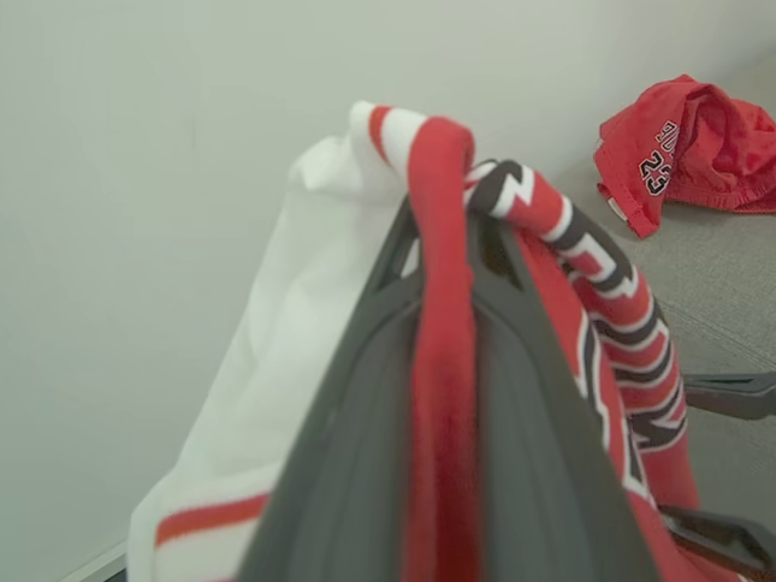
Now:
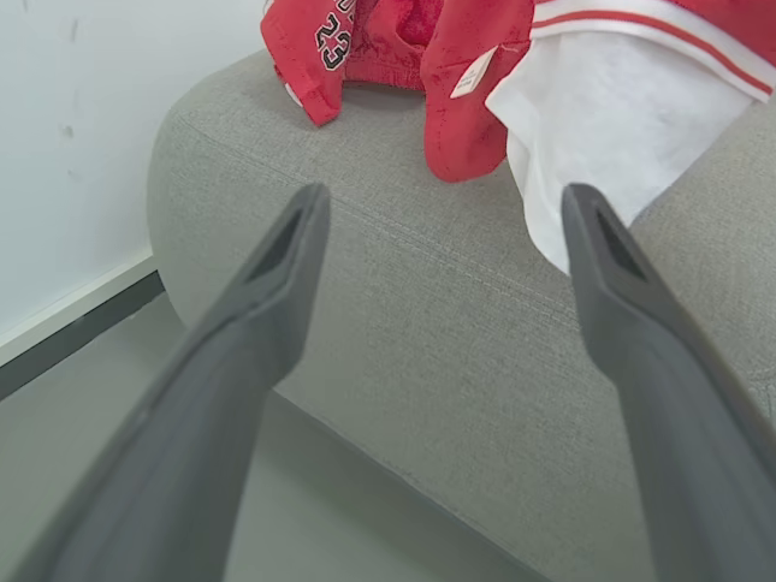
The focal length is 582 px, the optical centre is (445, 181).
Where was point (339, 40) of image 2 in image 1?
[662, 172]
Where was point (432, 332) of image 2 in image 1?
[754, 424]
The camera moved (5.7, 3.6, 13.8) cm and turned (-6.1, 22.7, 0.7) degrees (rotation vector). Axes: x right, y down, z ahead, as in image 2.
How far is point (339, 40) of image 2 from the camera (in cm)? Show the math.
Match in image 1: (662, 172)
Lens distortion: small
With the camera's turn undone = (662, 172) rotated by (6.1, -22.7, -0.7) degrees = (422, 110)
Shift in x = 422 − 339 = 83 px
Pixels from centre = 422 − 445 = -23 px
Depth = (focal length × move right − pixels from centre × move ahead) / shift = (582 × 5.7 − (-23) × 13.8) / 83 = (3317.4 − (-317.4)) / 83 = 3634.8 / 83 = 43.8 cm
